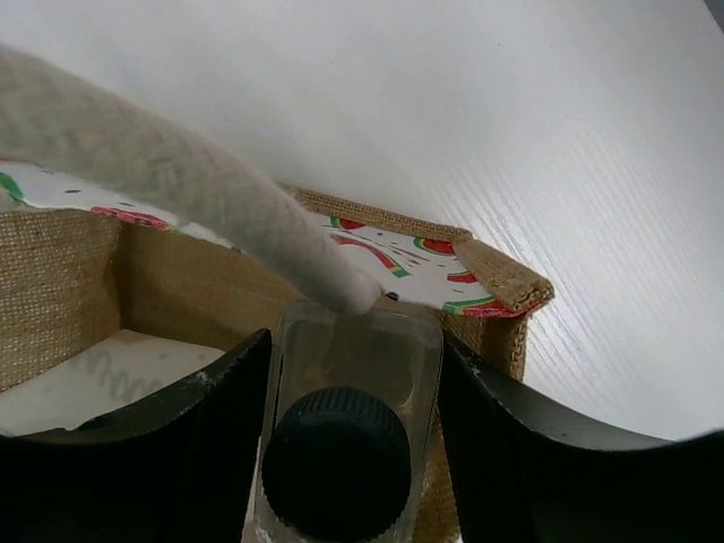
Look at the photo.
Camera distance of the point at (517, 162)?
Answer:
roughly 266 millimeters
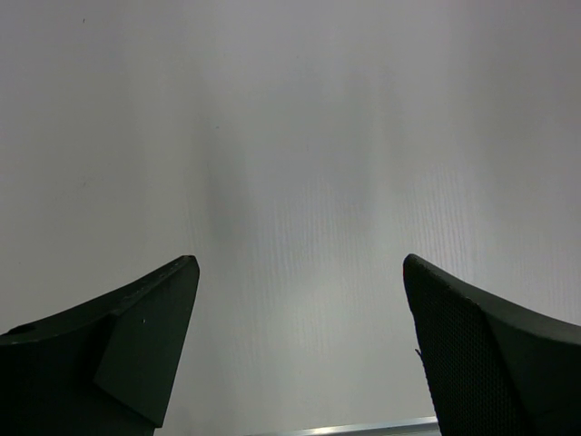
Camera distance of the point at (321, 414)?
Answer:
roughly 339 millimeters
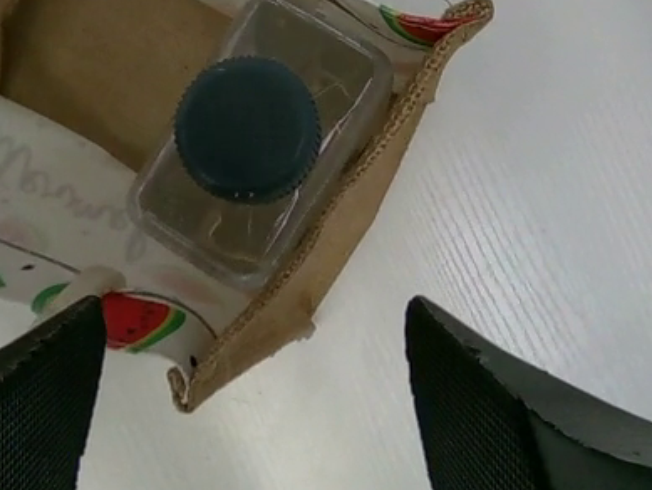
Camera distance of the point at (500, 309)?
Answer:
roughly 337 millimeters
